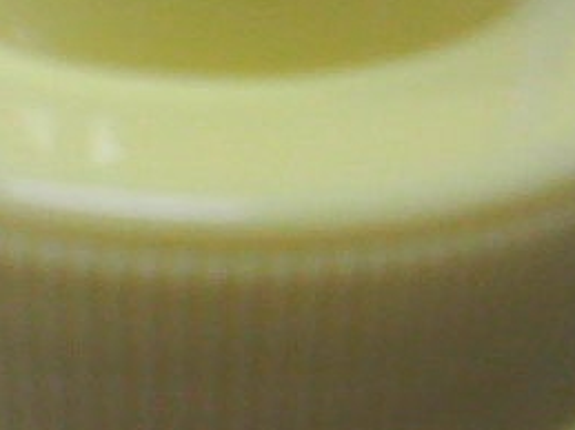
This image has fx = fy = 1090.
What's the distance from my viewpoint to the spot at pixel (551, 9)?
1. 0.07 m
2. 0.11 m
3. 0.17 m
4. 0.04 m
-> 1
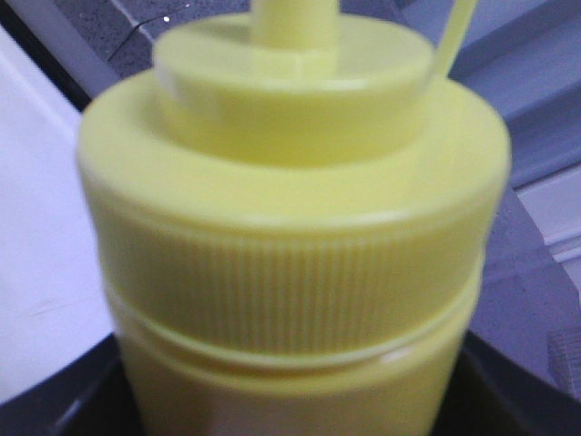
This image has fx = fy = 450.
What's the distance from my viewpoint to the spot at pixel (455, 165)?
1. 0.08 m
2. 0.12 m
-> 1
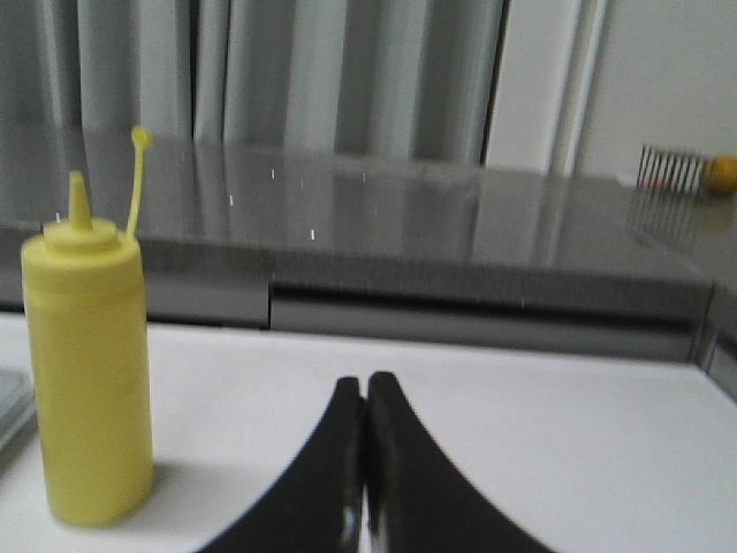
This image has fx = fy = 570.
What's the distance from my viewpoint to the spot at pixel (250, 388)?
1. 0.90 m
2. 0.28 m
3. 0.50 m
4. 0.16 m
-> 3
